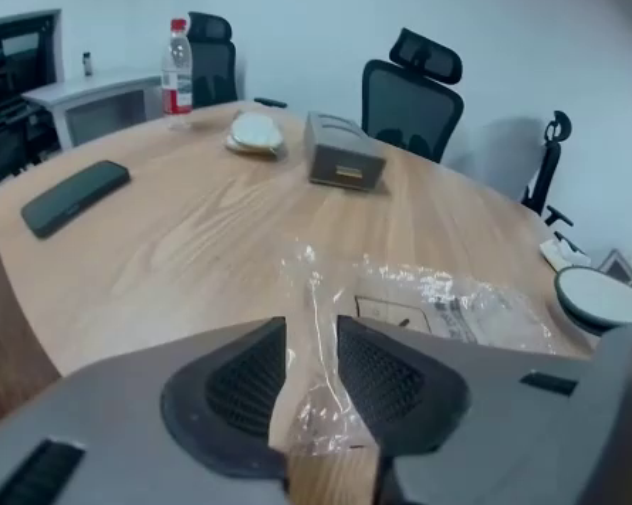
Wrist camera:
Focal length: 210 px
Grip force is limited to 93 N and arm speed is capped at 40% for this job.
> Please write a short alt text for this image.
A gripper above a wooden meeting table scattered with everyday items.
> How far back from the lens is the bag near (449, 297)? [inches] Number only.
9.2
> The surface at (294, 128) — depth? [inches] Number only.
20.8
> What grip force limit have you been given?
93 N
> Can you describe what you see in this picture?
A gripper with dark textured fingers reaches over a light wooden table holding a clear plastic bag, a grey box, a bottle and a few other items, with black office chairs behind it.
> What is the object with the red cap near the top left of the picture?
A clear plastic bottle
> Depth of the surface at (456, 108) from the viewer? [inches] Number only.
30.7
